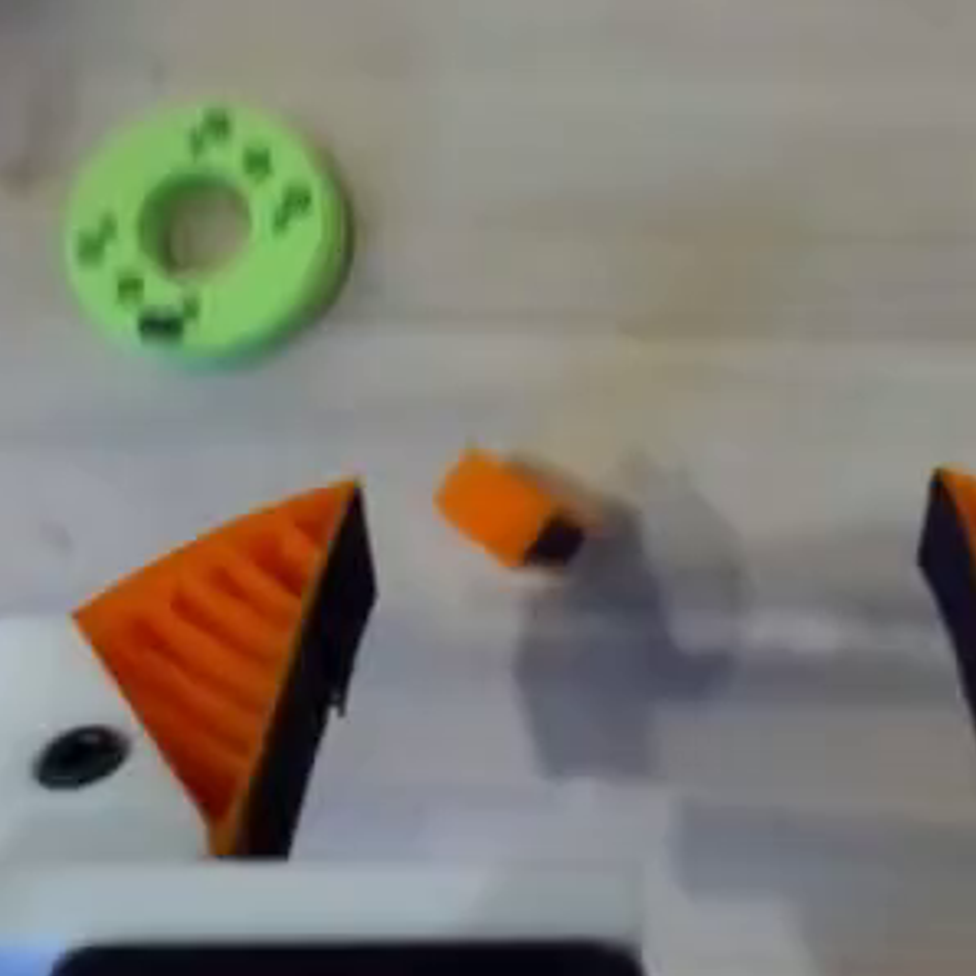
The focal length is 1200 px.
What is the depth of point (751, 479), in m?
0.376
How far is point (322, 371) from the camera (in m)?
0.392
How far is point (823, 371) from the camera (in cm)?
38.0
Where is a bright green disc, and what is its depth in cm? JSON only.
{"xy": [204, 319], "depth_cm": 37.6}
